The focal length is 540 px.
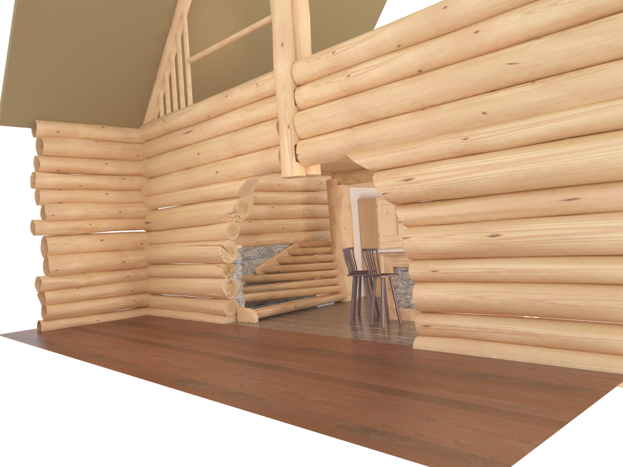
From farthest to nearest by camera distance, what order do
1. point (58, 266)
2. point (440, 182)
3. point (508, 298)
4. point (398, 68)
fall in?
point (58, 266) → point (398, 68) → point (440, 182) → point (508, 298)

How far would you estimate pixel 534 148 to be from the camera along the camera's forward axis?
6059 mm

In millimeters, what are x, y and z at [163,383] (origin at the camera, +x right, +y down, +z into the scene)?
(-1708, 1743, 6247)

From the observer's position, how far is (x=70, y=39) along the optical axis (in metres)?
10.6

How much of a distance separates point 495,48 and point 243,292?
7.33 m

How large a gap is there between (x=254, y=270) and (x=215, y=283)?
2130 mm

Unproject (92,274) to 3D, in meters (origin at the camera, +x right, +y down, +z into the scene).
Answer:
(-4.81, 0.90, 11.86)

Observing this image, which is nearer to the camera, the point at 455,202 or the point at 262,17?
the point at 455,202

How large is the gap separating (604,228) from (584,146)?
34.5 inches

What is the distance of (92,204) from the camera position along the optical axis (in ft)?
39.0

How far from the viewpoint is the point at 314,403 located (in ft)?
16.9

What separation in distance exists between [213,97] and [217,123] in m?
0.52

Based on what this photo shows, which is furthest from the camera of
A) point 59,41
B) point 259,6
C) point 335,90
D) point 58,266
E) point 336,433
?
point 259,6

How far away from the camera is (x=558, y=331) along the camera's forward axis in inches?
234

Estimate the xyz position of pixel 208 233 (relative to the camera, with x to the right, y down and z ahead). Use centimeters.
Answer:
(-209, 1, 1094)

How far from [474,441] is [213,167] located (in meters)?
7.78

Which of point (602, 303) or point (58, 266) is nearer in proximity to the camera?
point (602, 303)

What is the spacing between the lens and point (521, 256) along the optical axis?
632 cm

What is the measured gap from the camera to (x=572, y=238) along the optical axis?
5.75m

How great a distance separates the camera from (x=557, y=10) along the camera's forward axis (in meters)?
5.85

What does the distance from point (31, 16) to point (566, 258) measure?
9.89m

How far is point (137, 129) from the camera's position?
1270cm

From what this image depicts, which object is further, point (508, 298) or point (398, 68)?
point (398, 68)
